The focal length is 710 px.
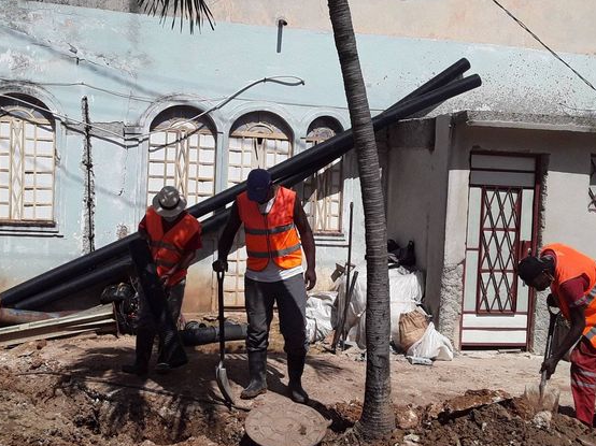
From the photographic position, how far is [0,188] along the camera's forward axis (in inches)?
334

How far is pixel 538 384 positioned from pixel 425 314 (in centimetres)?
284

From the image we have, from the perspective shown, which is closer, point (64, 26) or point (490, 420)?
point (490, 420)

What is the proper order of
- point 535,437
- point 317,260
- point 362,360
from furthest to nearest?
point 317,260 > point 362,360 > point 535,437

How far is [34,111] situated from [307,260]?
4605mm

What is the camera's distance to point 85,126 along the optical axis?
8.66m

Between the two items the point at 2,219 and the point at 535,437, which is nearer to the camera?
the point at 535,437

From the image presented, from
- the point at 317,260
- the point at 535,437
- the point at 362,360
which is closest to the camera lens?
the point at 535,437

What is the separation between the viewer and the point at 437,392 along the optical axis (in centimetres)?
665

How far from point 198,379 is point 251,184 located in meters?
1.92

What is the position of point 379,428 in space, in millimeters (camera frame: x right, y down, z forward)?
(554, 1405, 4912)

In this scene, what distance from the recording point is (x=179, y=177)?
29.6 feet

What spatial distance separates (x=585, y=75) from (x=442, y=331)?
465 centimetres

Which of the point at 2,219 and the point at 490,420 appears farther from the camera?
the point at 2,219

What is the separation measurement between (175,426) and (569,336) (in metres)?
3.06

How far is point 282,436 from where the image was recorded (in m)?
5.04

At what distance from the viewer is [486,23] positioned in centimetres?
987

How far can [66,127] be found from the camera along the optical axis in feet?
28.3

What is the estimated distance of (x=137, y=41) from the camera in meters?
8.79

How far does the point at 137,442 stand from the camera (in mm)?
5469

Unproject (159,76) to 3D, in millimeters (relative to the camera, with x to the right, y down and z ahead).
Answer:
(-1737, -1839, 8877)

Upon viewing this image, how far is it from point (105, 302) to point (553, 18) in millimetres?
7217

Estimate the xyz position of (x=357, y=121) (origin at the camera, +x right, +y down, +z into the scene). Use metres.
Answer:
(0.40, -0.68, 4.78)
